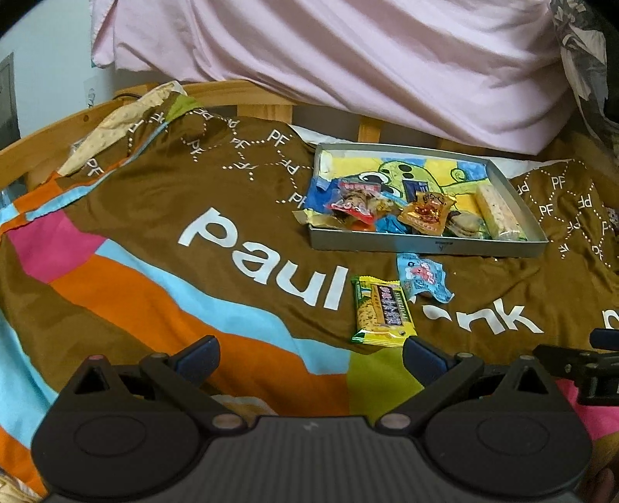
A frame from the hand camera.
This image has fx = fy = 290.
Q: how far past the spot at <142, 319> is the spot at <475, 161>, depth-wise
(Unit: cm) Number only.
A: 30.3
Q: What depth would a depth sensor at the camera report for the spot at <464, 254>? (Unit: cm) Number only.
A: 34.0
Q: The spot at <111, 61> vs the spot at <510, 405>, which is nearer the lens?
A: spot at <510, 405>
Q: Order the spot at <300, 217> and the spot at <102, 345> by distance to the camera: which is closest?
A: spot at <102, 345>
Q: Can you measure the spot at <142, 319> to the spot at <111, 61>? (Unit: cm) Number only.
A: 62.2
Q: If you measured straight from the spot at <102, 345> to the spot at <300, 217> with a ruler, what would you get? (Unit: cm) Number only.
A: 24.8
